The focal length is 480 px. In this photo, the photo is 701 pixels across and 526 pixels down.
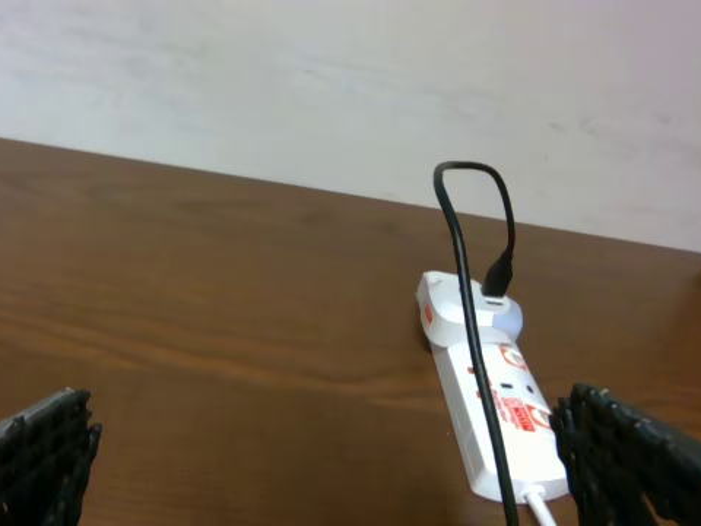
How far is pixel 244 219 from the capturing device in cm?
50.8

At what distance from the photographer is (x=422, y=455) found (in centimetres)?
29.3

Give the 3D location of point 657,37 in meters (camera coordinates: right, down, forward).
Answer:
(0.336, -0.248, 0.541)

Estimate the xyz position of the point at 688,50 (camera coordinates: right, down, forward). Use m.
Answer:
(0.373, -0.236, 0.550)

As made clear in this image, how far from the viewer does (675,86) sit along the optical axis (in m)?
0.571

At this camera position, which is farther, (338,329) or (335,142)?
(335,142)

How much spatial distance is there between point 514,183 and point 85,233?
1.666ft

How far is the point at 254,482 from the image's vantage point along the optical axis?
25.5 cm

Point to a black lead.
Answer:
[472,263]

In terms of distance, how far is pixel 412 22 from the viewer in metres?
0.522

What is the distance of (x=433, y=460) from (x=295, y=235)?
10.88 inches

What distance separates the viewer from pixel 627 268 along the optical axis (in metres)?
0.600

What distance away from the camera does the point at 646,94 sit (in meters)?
0.573

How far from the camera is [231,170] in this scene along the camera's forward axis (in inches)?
23.63

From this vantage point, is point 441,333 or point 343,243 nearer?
point 441,333

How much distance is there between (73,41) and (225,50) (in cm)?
17.4

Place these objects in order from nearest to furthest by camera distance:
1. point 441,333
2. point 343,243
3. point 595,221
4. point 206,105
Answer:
point 441,333
point 343,243
point 206,105
point 595,221

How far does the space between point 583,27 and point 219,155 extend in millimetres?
440
